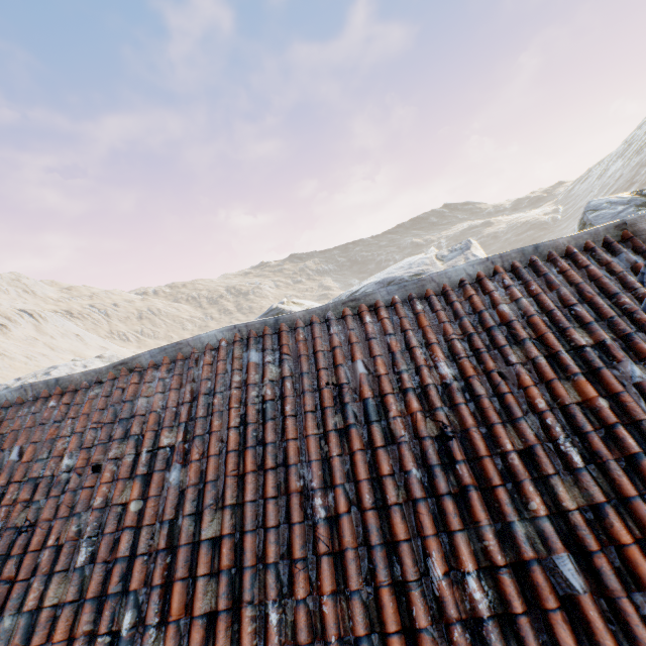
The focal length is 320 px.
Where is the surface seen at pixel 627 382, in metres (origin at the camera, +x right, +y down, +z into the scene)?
(2.36, 0.46, 2.51)

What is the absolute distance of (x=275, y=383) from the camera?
3312 mm

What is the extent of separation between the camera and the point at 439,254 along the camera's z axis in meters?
21.4

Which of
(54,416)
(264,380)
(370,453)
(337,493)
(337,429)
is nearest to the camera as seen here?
(337,493)

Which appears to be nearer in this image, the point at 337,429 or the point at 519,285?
the point at 337,429

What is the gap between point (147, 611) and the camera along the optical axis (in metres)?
2.32

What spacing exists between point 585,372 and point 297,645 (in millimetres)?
2868

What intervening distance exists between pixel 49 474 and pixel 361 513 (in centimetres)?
322

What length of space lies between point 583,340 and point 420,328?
4.47ft

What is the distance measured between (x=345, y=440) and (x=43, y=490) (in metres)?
3.07

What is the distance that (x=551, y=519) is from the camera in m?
2.11

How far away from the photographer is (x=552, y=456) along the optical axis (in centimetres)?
234

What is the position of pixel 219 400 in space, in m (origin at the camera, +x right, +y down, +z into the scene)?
(-1.06, 0.79, 3.29)

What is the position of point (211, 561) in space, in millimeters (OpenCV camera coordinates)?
(-844, 1807, 2445)

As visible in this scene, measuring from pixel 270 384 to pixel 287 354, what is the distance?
0.37 metres

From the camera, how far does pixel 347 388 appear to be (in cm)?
304

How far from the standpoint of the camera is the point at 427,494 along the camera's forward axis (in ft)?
7.82

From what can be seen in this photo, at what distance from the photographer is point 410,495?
238 centimetres

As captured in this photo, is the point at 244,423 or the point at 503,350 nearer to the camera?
the point at 503,350

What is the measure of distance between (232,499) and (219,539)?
286 mm

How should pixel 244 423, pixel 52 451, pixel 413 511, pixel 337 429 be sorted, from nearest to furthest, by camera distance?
pixel 413 511
pixel 337 429
pixel 244 423
pixel 52 451

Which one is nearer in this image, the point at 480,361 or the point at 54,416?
the point at 480,361

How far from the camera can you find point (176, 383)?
3613mm
